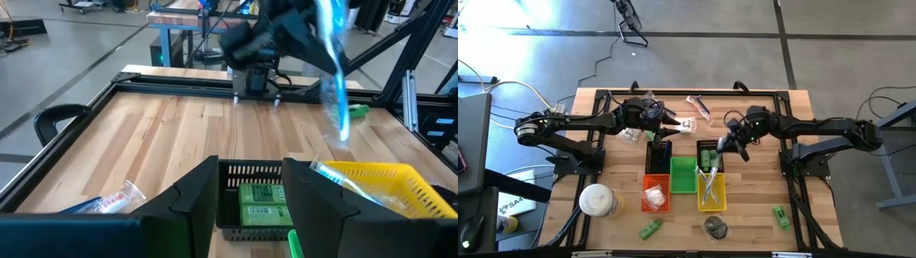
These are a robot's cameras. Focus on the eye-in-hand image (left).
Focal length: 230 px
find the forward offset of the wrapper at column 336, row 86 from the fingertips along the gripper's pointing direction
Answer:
13.2 cm
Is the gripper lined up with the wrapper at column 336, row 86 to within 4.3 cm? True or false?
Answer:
False
